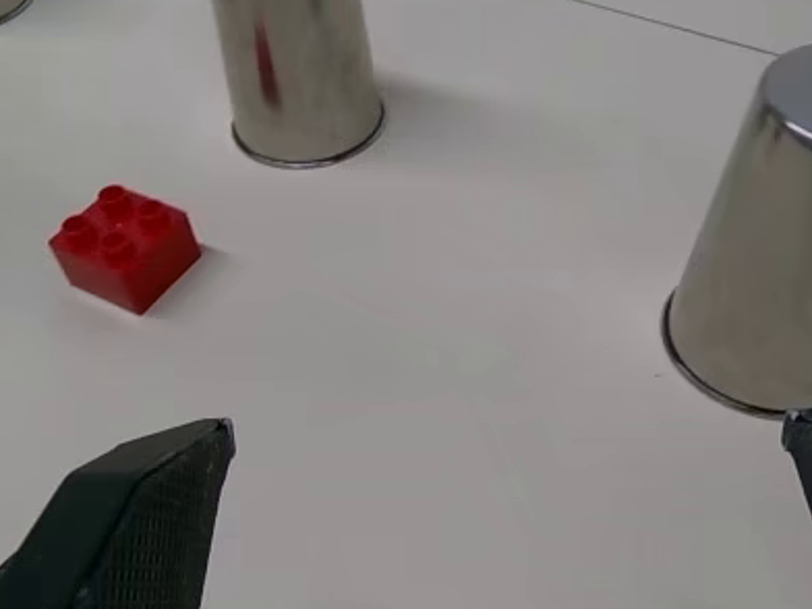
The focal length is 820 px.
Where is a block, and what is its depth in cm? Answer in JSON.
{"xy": [123, 249], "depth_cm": 23.7}
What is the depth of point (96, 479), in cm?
7.6
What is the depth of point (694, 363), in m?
0.226
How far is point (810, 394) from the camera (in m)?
0.217
